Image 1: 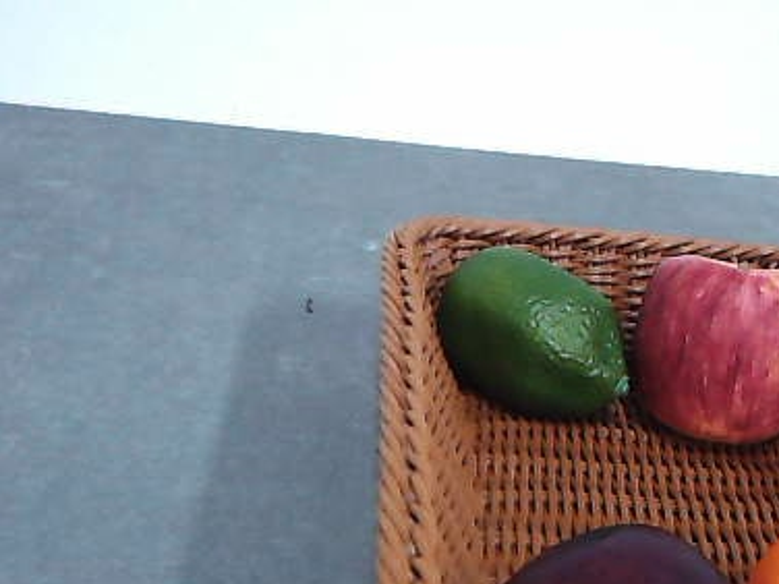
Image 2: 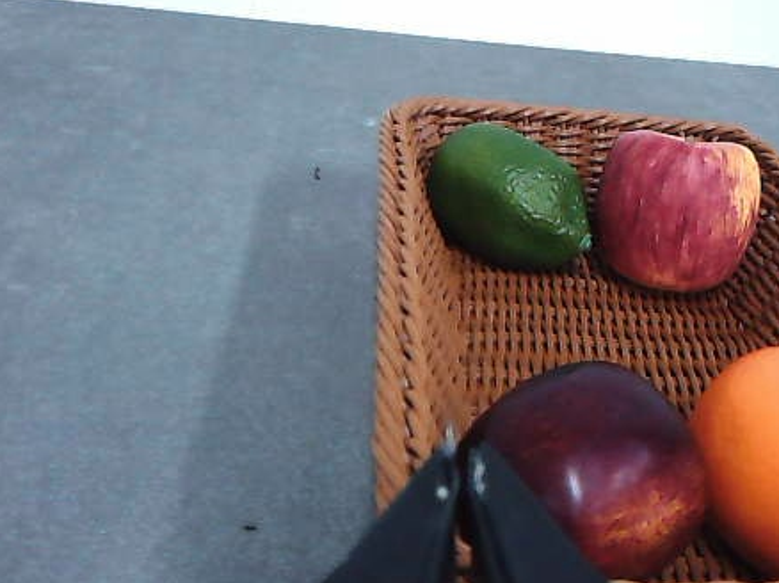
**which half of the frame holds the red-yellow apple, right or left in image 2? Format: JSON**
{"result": "right"}

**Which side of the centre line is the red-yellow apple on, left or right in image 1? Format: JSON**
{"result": "right"}

